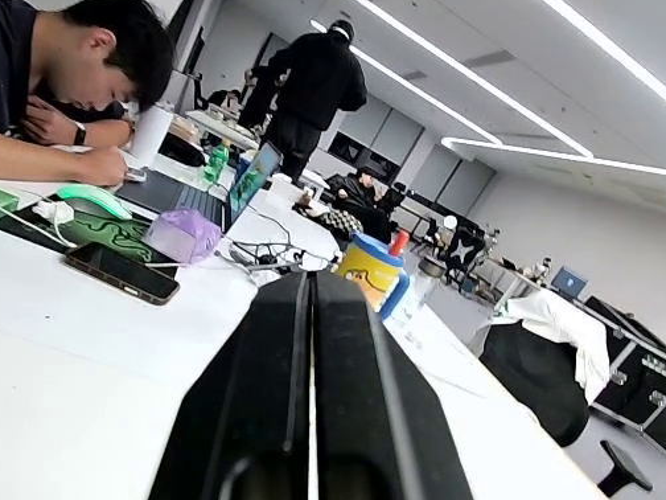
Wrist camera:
When you look at this photo, can you tell me which of the two, point (29, 389) or point (124, 233), is positioned farther away from the camera that took it? Answer: Point (124, 233)
How far is point (82, 361) from me, looking through this camera? Answer: 372 millimetres
Roughly how far is point (91, 176) from point (99, 240) in the actual scene? Answer: 217 millimetres
How far is point (16, 279) away from point (82, 361)? Answer: 145 millimetres
ok so point (91, 176) and point (99, 240), which one is further away from the camera in this shot Answer: Point (91, 176)
I need to know which of point (16, 279) and point (54, 221) is farther from the camera. Answer: Point (54, 221)
